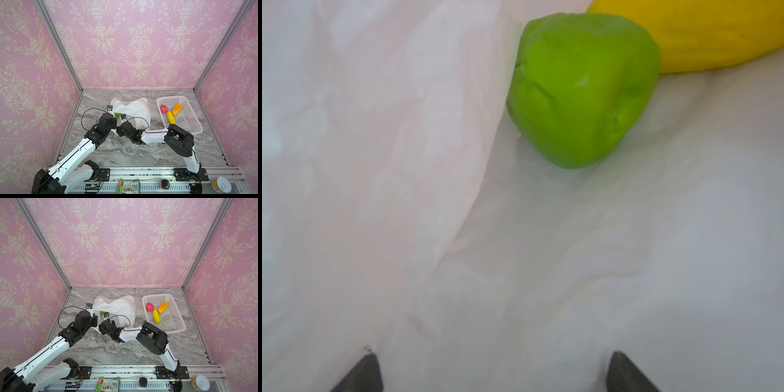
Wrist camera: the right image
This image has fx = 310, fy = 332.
you're the gripper. is the yellow oblong fruit near (723, 11) less than 30 cm from your fingertips?
[1] No
[2] Yes
=> [2] Yes
you're the gripper. is the green fruit near (580, 91) less than 20 cm from your fingertips?
[1] No
[2] Yes
=> [2] Yes
